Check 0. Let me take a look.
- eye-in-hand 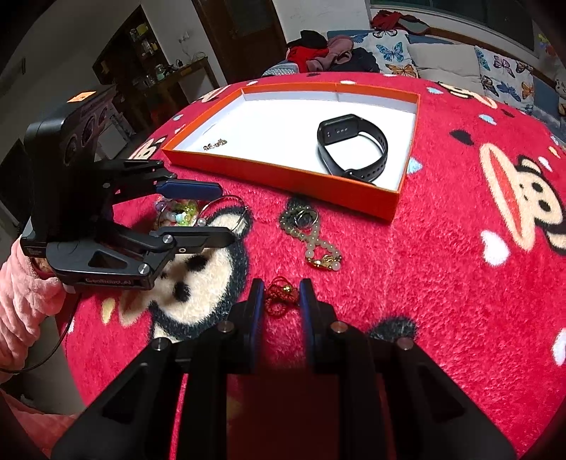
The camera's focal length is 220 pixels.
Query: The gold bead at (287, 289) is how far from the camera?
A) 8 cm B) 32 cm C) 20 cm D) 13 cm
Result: D
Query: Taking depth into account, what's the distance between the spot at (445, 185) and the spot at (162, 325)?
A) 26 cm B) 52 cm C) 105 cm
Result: A
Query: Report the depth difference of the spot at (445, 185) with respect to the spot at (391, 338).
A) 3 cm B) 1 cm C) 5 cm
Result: C
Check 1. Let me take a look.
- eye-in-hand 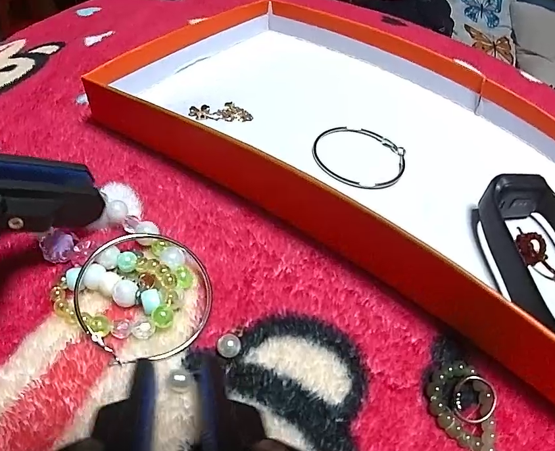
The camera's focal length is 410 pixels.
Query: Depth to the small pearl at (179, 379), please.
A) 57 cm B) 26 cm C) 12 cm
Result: C
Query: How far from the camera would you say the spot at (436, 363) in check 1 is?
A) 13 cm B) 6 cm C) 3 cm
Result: A
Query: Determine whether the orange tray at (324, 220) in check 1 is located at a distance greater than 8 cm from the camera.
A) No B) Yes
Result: B
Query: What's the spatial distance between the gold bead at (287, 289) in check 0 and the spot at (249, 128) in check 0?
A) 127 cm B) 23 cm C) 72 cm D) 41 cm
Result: B
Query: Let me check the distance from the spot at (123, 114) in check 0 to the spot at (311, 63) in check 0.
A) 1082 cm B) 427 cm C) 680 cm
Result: B
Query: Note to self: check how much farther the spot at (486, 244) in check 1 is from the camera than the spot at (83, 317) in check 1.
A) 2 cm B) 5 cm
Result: B
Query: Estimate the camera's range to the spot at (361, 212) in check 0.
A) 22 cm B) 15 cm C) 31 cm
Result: B
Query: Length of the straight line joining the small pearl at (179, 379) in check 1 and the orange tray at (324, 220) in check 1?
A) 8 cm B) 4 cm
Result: A
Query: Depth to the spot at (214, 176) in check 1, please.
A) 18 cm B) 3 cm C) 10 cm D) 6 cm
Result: A
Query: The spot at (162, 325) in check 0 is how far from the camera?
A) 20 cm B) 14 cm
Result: B
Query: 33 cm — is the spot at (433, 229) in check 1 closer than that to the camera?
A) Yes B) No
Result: A
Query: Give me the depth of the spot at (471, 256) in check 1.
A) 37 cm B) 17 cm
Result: B
